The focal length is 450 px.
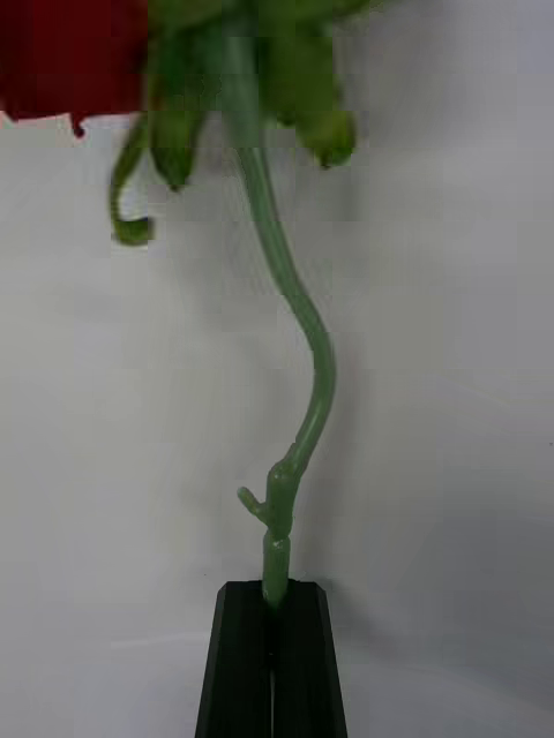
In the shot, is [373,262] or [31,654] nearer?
[373,262]

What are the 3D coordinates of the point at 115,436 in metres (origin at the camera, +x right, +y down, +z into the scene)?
(-0.041, 0.017, 0.117)

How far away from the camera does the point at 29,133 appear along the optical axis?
11.8 cm

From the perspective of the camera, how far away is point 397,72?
9.6 cm

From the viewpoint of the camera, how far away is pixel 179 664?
11.6 centimetres

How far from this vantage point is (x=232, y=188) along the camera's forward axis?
4.18 inches

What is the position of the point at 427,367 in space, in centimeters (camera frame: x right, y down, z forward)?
(3.3, 0.0, 9.8)

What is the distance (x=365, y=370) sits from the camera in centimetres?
10.1

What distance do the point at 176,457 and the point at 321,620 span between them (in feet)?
0.164

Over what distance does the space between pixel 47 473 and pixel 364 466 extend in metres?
0.084

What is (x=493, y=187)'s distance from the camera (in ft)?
0.306

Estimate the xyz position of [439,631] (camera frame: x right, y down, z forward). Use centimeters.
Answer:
(3.7, 5.9, 10.1)

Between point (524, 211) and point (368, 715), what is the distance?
0.390 ft

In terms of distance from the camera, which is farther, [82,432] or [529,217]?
[82,432]

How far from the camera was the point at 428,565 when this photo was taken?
101 mm

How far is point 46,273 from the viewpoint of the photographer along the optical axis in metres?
0.119

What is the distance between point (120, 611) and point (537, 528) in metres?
0.104

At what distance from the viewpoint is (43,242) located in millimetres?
119

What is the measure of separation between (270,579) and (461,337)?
67 mm

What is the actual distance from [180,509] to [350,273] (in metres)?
0.071

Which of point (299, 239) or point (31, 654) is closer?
point (299, 239)
